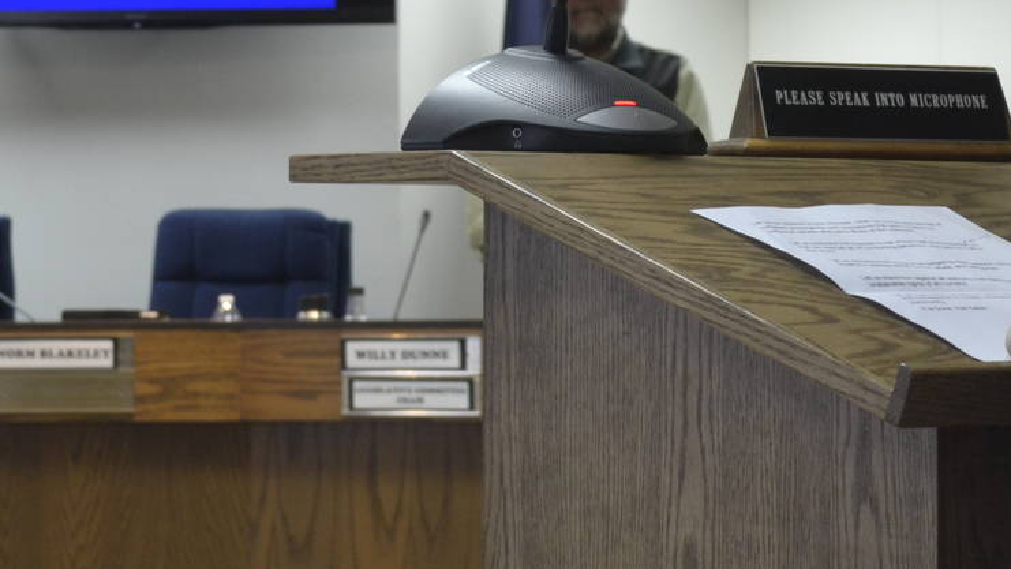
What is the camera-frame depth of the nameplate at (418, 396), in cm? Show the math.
Edges: (343, 397), (476, 397)
True size across the view ≈ 24.1 cm
Size in the image = 476 − 343 = 133 px
Focal length ≈ 2870 px
Depth = focal length × true size ÷ size in the image = 2870 × 24.1 ÷ 133 = 520.1 cm
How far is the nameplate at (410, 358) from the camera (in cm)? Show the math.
Edges: (343, 355), (479, 355)
True size across the view ≈ 24.5 cm
Size in the image = 479 − 343 = 136 px
Depth = focal length × true size ÷ size in the image = 2870 × 24.5 ÷ 136 = 517.0 cm
